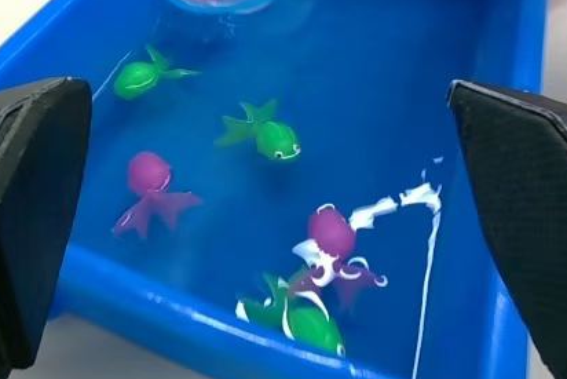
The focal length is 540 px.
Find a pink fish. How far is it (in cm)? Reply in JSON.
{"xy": [147, 168], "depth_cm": 22.1}
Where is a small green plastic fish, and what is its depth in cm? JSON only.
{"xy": [307, 323], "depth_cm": 18.5}
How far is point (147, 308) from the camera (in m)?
0.139
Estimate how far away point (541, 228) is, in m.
0.071
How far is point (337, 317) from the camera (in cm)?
19.2
